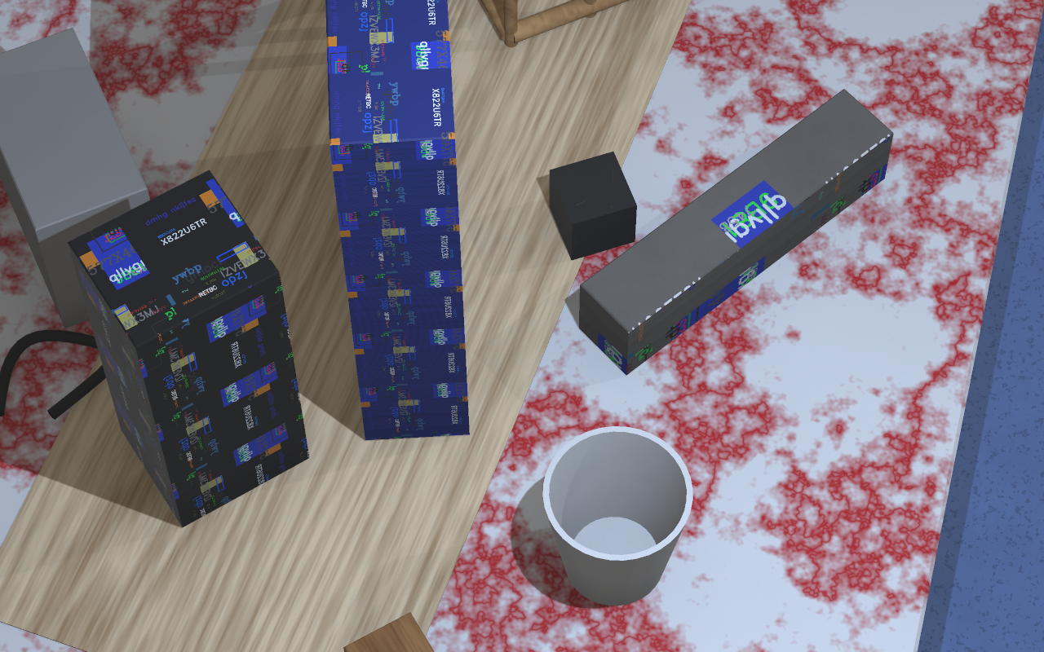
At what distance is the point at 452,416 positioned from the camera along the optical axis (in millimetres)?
1393

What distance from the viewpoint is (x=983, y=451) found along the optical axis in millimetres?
2090

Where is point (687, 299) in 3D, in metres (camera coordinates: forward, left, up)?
(1.414, -0.086, 0.014)

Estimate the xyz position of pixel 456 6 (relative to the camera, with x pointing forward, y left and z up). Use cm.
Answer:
(155.1, 3.7, 18.2)

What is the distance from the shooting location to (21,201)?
1378 mm

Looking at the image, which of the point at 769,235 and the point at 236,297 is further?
the point at 769,235

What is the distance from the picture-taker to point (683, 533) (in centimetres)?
138.4

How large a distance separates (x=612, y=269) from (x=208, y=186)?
0.242 meters

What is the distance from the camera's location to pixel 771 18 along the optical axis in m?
1.546

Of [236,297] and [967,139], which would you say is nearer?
[236,297]

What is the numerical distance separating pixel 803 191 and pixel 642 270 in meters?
0.099

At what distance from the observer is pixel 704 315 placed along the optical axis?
4.746 ft

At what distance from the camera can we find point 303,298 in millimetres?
1454

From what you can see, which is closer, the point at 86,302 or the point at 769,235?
the point at 86,302

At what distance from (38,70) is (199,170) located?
0.403 ft

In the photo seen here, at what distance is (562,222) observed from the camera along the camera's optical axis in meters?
1.458

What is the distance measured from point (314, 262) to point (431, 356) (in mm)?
152
